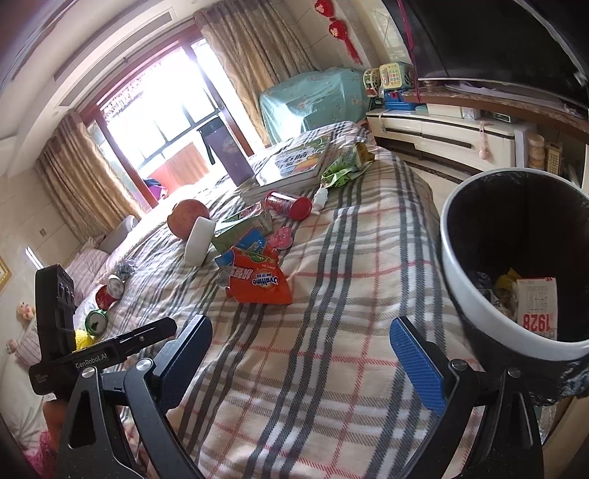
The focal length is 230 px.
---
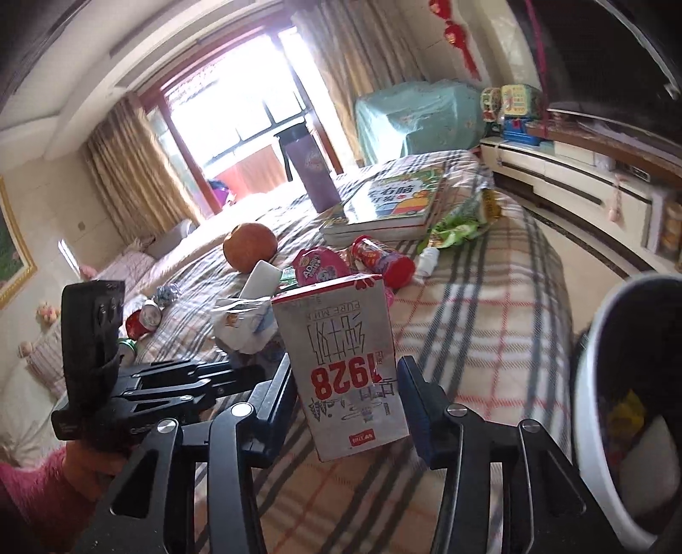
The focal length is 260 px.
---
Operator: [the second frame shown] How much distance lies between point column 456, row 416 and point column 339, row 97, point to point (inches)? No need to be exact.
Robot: 101 inches
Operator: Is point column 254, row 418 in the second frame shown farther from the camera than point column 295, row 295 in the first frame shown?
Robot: No
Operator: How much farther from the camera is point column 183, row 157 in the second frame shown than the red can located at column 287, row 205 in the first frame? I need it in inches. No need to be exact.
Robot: 73 inches
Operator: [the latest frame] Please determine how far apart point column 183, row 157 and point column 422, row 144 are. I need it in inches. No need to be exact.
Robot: 95 inches
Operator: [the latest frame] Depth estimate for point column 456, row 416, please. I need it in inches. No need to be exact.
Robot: 3 inches
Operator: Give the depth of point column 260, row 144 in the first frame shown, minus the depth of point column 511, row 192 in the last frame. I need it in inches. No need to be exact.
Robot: 45 inches
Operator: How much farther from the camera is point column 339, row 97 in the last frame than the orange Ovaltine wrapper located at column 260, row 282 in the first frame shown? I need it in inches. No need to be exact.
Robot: 67 inches
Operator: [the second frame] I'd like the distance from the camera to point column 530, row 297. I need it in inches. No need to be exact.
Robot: 6 inches
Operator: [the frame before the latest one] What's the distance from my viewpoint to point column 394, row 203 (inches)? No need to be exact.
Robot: 9 inches
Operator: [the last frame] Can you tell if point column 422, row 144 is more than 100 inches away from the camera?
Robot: No
